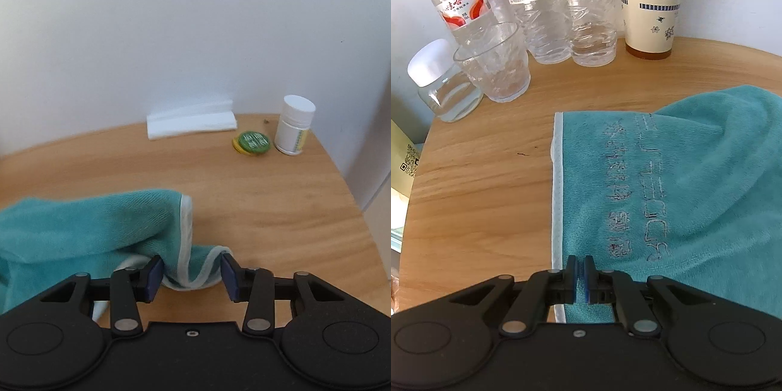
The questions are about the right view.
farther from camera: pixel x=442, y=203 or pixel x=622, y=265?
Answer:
Pixel x=442, y=203, it's more distant.
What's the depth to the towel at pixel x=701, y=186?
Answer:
Looks like 16.9 cm.
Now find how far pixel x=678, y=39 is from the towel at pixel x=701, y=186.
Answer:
Roughly 26.9 cm.
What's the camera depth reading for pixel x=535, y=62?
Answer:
28.1 cm or so.
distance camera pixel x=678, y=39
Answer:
The camera is 27.1 cm from pixel x=678, y=39.
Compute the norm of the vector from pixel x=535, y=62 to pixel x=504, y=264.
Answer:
Around 27.7 cm, point to point.
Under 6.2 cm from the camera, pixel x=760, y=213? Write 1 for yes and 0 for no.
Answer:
0
